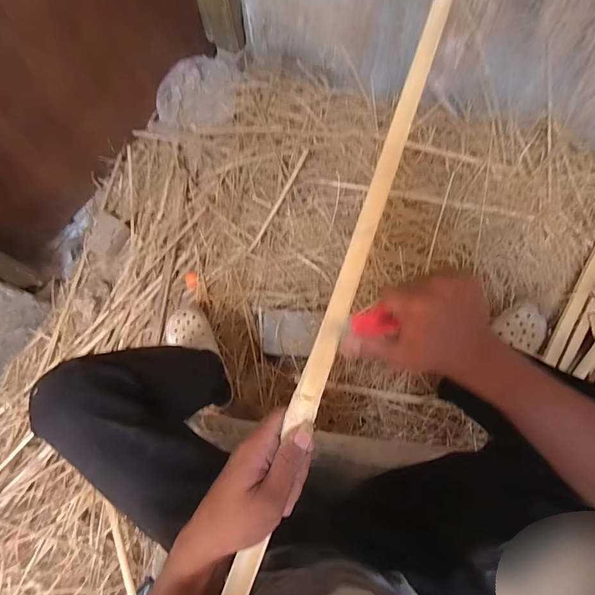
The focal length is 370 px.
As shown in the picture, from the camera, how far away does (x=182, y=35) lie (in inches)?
42.65

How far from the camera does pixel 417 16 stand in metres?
0.822

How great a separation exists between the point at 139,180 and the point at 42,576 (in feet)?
3.212

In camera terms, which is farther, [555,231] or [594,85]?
[555,231]

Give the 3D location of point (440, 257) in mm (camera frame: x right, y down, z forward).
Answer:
(315, -76, 808)

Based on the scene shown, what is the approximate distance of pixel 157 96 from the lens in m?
1.114

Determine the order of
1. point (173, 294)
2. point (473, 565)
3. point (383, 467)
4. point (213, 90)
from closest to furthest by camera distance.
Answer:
1. point (473, 565)
2. point (383, 467)
3. point (173, 294)
4. point (213, 90)

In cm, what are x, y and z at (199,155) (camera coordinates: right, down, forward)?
(-27.4, -38.6, 111.8)

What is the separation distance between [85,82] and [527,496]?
1.146 meters

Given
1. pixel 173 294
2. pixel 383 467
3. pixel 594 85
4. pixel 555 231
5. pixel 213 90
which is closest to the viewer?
pixel 383 467

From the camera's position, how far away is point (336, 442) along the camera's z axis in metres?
0.578

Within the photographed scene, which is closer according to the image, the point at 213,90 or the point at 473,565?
the point at 473,565

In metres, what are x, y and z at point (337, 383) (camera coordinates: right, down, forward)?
(0.091, 0.201, 0.797)

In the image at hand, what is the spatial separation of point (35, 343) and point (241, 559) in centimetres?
91.1

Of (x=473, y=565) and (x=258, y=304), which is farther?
(x=258, y=304)

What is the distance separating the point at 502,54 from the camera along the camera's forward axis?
0.765 meters

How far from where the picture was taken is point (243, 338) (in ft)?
2.961

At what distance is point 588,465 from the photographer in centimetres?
30.0

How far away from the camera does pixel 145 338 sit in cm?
92.9

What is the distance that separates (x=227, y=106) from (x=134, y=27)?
25.3 centimetres

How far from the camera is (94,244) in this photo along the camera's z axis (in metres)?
1.014

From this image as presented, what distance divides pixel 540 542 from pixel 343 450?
28.5 cm

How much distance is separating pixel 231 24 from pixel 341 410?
103.5 cm
